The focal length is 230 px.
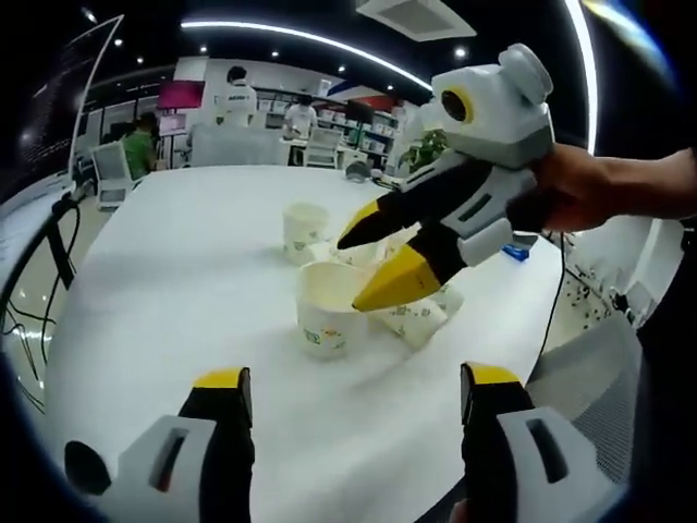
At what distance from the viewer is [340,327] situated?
0.627 ft

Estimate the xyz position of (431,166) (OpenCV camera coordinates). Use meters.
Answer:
(0.066, -0.081, 0.176)

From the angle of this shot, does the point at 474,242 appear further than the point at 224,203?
No

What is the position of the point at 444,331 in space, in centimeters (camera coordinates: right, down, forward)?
(13.2, 10.2, 30.4)

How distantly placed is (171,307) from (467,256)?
1.034 feet

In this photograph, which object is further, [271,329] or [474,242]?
[271,329]

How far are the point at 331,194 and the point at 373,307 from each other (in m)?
0.680

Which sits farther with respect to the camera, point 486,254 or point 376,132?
point 376,132

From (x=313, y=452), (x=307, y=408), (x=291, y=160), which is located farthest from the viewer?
(x=291, y=160)

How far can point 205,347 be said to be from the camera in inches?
7.72

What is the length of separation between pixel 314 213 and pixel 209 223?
246mm

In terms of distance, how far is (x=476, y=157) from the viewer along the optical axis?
14.0 cm

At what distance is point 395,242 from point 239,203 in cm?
42.4

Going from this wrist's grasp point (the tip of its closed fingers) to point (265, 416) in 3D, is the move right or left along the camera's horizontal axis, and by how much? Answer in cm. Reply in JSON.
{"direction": "left", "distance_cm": 7.5}

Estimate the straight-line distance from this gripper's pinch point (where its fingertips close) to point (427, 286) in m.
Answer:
0.057

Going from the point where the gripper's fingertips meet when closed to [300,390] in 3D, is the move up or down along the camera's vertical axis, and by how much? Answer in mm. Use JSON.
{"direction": "down", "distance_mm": 73}

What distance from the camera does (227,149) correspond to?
85.9cm

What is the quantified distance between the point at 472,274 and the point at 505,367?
0.883 ft

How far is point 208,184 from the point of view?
61.9 centimetres

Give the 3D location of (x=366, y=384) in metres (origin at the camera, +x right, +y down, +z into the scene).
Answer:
(0.013, 0.126, 0.213)

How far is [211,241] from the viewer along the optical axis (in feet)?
1.185

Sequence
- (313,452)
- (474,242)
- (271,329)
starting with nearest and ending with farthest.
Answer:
(474,242) → (313,452) → (271,329)

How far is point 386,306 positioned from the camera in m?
0.133

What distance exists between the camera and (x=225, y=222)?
0.430m

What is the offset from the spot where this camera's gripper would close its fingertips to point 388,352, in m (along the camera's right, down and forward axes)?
(0.043, 0.057, 0.130)

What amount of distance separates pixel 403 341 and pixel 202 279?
0.290 m

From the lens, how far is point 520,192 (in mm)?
102
